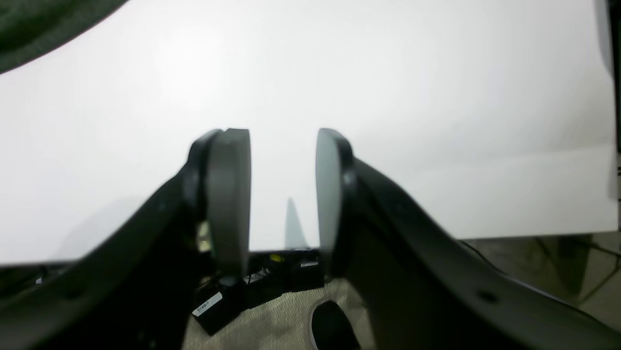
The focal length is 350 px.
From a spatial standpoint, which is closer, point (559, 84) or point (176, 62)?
point (176, 62)

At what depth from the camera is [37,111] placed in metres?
0.166

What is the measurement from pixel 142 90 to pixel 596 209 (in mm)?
313

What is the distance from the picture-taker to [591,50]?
0.848 feet

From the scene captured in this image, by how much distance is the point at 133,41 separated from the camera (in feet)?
0.576

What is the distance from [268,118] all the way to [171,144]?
0.054m

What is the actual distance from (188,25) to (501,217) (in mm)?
229

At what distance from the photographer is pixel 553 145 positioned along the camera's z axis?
24.9 centimetres

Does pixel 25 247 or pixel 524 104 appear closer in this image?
pixel 25 247

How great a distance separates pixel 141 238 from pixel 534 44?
280 millimetres

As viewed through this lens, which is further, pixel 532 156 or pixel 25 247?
pixel 532 156

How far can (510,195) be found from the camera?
0.788 feet

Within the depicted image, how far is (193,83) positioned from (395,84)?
0.393 ft

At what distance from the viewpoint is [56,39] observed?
0.557ft

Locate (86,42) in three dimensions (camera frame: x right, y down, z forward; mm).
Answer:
(-112, -66, 170)

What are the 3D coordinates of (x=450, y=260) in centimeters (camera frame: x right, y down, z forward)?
(2.5, 1.5, 6.4)

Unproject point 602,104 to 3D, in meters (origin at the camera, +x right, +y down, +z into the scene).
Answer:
(0.214, -0.052, 0.259)

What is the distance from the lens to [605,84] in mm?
260

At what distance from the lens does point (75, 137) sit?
17.0cm

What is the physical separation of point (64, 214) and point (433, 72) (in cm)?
22.5

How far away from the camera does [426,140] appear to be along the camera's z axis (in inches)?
8.79
